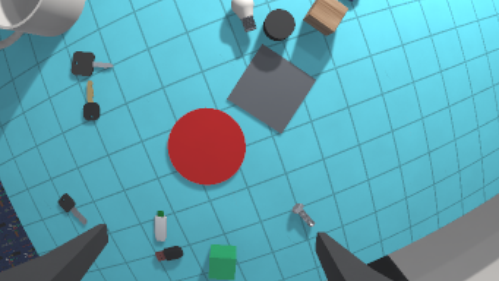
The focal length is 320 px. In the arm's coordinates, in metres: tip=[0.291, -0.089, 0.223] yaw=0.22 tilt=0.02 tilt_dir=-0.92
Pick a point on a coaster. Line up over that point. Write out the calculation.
Coaster: pixel (207, 147)
Where the gripper would land: (223, 142)
Gap right in the picture ≈ -0.018 m
Gap up in the picture ≈ -0.005 m
Picture right, in the arm's axes = (cos(yaw), sin(yaw)) = (cos(0.22), sin(0.22)) = (0.976, 0.218)
Picture up, in the arm's axes = (-sin(yaw), cos(yaw)) = (-0.218, 0.976)
Move = gap right × picture right + gap up × picture up = -0.018 × (0.976, 0.218) + (-0.005) × (-0.218, 0.976) = (-0.016, -0.009) m
Goal = tip + move = (0.291, -0.089) + (-0.016, -0.009) = (0.275, -0.098) m
Distance to move = √((-0.016)² + (-0.009)²) = 0.018 m
Already lined up (within 0.02 m)? 0.018 < 0.02, so yes
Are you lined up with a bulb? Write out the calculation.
Bulb: pixel (245, 10)
Where the gripper would land: (223, 142)
Gap right in the picture ≈ 0.020 m
Gap up in the picture ≈ 0.139 m
Picture right, in the arm's axes = (cos(yaw), sin(yaw)) = (cos(0.22), sin(0.22)) = (0.976, 0.218)
Picture up, in the arm's axes = (-sin(yaw), cos(yaw)) = (-0.218, 0.976)
Move = gap right × picture right + gap up × picture up = 0.020 × (0.976, 0.218) + 0.139 × (-0.218, 0.976) = (-0.011, 0.140) m
Goal = tip + move = (0.291, -0.089) + (-0.011, 0.140) = (0.280, 0.051) m
Distance to move = √((-0.011)² + 0.140²) = 0.140 m
Lined up (within 0.02 m)? 0.140 ≥ 0.02, so no
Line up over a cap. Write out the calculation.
Cap: pixel (278, 25)
Where the gripper would land: (223, 142)
Gap right in the picture ≈ 0.053 m
Gap up in the picture ≈ 0.124 m
Picture right, in the arm's axes = (cos(yaw), sin(yaw)) = (cos(0.22), sin(0.22)) = (0.976, 0.218)
Picture up, in the arm's axes = (-sin(yaw), cos(yaw)) = (-0.218, 0.976)
Move = gap right × picture right + gap up × picture up = 0.053 × (0.976, 0.218) + 0.124 × (-0.218, 0.976) = (0.025, 0.133) m
Goal = tip + move = (0.291, -0.089) + (0.025, 0.133) = (0.316, 0.044) m
Distance to move = √(0.025² + 0.133²) = 0.135 m
Already lined up (within 0.02 m)? 0.135 ≥ 0.02, so no
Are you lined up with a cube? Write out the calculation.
Cube: pixel (223, 262)
Where the gripper would land: (223, 142)
Gap right in the picture ≈ 0.003 m
Gap up in the picture ≈ -0.134 m
Picture right, in the arm's axes = (cos(yaw), sin(yaw)) = (cos(0.22), sin(0.22)) = (0.976, 0.218)
Picture up, in the arm's axes = (-sin(yaw), cos(yaw)) = (-0.218, 0.976)
Move = gap right × picture right + gap up × picture up = 0.003 × (0.976, 0.218) + (-0.134) × (-0.218, 0.976) = (0.032, -0.130) m
Goal = tip + move = (0.291, -0.089) + (0.032, -0.130) = (0.323, -0.219) m
Distance to move = √(0.032² + (-0.130)²) = 0.134 m
Lined up (within 0.02 m)? 0.134 ≥ 0.02, so no
